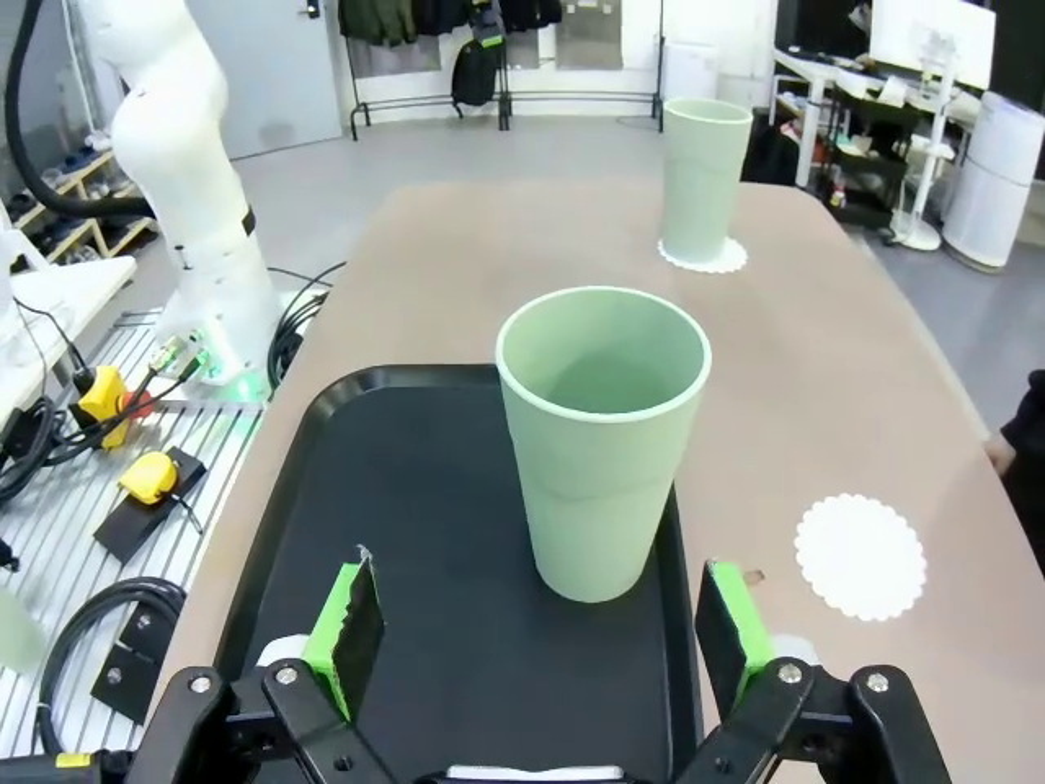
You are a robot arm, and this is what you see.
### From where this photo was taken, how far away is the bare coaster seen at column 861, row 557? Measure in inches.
About 13.0 inches

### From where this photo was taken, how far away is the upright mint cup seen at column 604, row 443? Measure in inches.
About 8.3 inches

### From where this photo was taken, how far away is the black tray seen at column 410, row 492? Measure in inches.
About 15.2 inches

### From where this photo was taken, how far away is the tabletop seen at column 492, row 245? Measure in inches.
About 24.6 inches

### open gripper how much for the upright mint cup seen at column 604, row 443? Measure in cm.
About 7.4 centimetres

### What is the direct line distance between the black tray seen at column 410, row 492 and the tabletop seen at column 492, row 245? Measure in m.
About 0.337 metres

